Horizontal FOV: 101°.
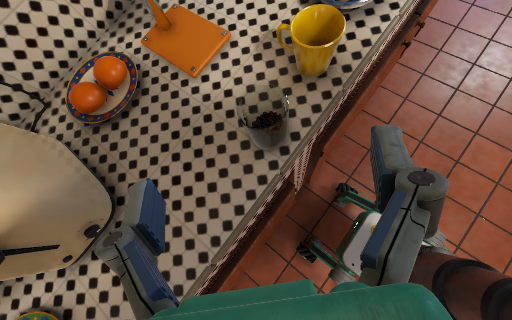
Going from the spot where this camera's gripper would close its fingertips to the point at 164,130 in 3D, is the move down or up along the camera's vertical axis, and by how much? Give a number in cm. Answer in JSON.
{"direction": "up", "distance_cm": 6.7}

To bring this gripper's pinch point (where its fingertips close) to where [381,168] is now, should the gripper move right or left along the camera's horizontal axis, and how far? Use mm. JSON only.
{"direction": "right", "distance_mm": 49}

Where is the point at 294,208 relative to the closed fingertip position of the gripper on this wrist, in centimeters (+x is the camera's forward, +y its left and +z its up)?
(112.1, -22.4, -27.9)

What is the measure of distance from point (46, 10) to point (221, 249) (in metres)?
0.605

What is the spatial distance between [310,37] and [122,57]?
0.422 metres

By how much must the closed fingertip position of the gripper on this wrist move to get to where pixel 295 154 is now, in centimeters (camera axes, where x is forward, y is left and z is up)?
(25.5, -6.9, 1.5)

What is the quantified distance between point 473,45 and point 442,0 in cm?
38.7

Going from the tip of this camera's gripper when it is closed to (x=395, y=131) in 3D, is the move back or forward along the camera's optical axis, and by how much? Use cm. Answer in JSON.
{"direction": "back", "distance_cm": 2.4}

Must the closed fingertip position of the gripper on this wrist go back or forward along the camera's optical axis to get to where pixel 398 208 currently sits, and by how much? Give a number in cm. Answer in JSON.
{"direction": "back", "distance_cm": 6.0}

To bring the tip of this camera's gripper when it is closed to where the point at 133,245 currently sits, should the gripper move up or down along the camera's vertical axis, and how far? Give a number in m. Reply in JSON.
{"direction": "down", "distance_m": 0.028}

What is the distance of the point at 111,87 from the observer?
47.6 centimetres

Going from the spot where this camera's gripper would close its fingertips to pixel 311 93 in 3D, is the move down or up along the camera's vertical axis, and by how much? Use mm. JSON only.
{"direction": "up", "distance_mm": 132}

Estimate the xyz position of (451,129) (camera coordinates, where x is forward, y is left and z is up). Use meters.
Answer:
(1.210, -1.110, 0.173)

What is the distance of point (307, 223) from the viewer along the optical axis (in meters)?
1.215

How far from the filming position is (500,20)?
131.9 centimetres

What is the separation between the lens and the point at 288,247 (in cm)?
120.1

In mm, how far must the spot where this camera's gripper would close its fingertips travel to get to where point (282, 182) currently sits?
368

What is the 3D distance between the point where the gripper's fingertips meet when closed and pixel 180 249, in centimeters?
32.0

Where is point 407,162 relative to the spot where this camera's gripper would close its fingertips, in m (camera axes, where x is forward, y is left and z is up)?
(-0.043, -0.058, 0.004)

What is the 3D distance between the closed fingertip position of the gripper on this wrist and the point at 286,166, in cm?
25.8
